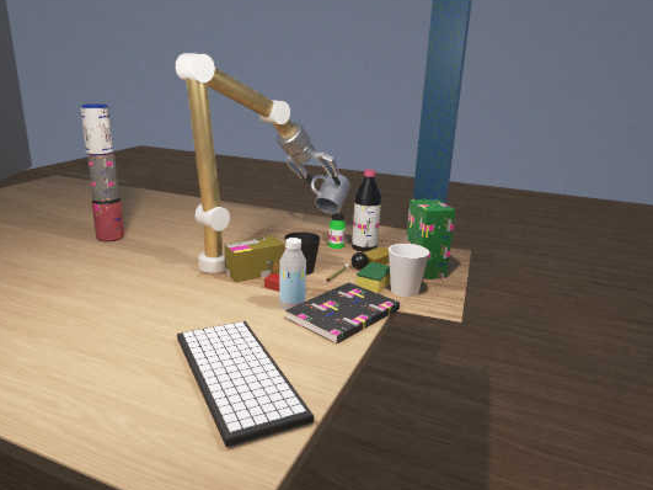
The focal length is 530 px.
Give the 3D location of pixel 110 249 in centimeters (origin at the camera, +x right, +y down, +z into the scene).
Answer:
(-56.3, 1.1, 134.1)

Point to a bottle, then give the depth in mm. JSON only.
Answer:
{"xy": [367, 214], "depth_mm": 1360}

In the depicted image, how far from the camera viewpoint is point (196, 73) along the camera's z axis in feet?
3.434

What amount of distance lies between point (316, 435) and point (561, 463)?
1.360m

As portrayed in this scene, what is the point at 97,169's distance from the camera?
1322 mm

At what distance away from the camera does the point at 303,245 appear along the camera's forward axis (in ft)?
3.921

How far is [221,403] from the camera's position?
0.750 meters

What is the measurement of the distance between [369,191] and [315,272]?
0.261m

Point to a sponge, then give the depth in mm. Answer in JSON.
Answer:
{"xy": [374, 277], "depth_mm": 1152}

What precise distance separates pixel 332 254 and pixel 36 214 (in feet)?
3.101

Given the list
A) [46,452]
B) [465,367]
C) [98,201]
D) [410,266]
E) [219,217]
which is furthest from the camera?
[465,367]

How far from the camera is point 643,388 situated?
7.188ft

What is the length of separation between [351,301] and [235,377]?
1.124ft

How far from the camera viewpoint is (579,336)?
257.1 cm

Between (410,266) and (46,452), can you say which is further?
(410,266)

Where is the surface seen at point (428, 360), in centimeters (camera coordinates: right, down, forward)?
(44.4, 50.2, 231.1)

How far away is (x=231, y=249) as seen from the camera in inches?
46.13

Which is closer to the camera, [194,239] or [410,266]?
[410,266]

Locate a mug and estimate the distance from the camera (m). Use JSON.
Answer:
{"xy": [331, 193], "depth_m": 1.459}

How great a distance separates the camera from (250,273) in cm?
119.3
